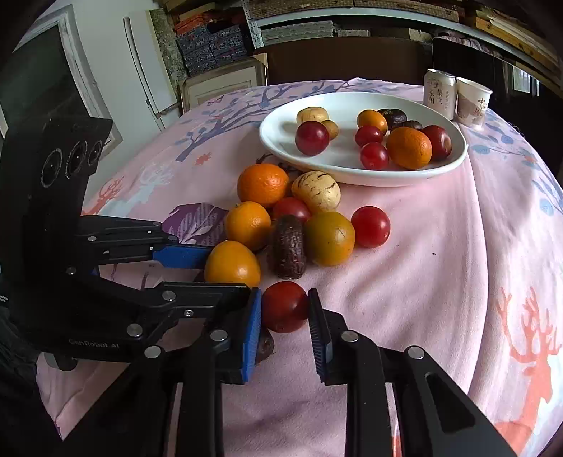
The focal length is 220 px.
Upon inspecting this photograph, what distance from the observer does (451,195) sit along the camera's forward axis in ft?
0.56

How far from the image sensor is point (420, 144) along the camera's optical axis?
0.16 metres

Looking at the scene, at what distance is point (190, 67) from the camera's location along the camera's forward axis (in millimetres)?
1185

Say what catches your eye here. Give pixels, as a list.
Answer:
- tall black box-shaped housing (50, 195)

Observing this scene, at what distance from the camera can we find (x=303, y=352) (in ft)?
0.38

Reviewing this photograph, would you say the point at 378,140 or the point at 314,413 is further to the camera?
the point at 378,140

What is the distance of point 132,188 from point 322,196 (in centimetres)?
32.7

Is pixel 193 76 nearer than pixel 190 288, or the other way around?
pixel 190 288

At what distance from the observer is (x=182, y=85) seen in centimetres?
116.9

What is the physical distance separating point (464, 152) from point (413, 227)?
108 mm

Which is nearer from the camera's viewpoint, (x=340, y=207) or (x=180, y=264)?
(x=180, y=264)

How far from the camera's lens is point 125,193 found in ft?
1.01

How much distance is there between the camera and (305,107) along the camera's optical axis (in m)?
0.31

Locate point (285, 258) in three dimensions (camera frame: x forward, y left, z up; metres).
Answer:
(0.130, -0.002, -0.018)

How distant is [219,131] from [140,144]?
45.25 inches

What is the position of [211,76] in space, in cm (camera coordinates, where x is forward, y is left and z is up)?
(108.9, 43.5, 95.0)

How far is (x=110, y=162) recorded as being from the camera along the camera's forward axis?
0.97 m

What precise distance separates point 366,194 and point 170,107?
158.3 cm
